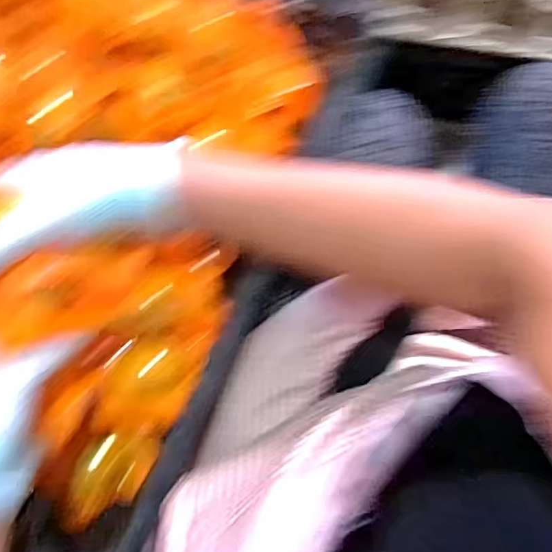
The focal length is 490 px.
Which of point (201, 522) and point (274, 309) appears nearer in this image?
point (201, 522)

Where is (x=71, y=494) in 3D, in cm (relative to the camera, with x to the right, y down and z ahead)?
(-15.5, 16.3, 41.0)

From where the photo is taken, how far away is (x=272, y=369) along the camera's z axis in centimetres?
35.9

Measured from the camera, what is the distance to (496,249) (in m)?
0.233

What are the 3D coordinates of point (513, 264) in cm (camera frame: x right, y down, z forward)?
(11.1, -0.6, 22.8)

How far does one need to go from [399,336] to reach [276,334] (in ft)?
0.356

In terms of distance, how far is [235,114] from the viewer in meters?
0.399

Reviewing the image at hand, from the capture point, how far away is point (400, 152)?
0.333m

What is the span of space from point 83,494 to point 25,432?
0.356 feet

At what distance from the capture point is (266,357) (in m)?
0.359

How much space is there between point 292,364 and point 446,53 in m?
0.407

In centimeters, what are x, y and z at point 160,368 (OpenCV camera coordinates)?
(-8.3, 6.4, 37.3)

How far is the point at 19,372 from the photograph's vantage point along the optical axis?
323mm

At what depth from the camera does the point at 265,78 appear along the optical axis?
1.324ft

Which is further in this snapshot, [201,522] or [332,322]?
[332,322]

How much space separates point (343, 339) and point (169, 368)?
129 mm

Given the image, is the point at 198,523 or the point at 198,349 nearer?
the point at 198,523

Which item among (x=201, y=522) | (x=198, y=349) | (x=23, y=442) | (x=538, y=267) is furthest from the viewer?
(x=198, y=349)

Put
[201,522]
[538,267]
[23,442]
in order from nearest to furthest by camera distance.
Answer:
[538,267]
[201,522]
[23,442]

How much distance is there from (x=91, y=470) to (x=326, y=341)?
0.700ft

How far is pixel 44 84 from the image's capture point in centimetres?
37.3

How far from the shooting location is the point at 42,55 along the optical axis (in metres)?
0.371

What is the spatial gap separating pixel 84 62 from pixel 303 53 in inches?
7.10
